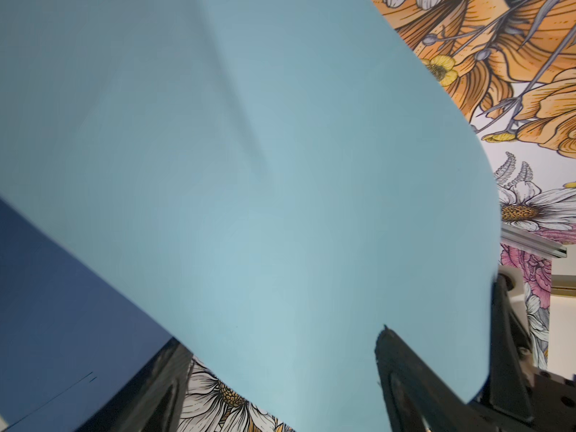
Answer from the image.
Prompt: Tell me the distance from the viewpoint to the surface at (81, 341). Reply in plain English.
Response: Its depth is about 5.9 inches.

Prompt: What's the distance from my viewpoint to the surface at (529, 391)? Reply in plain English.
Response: It's roughly 6.5 inches from the lens.

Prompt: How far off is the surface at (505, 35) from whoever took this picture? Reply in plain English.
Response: Roughly 10.2 inches.

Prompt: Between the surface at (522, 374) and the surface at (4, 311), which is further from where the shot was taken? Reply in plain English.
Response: The surface at (522, 374) is deeper.

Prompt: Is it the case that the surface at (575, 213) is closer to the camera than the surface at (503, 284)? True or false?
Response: false

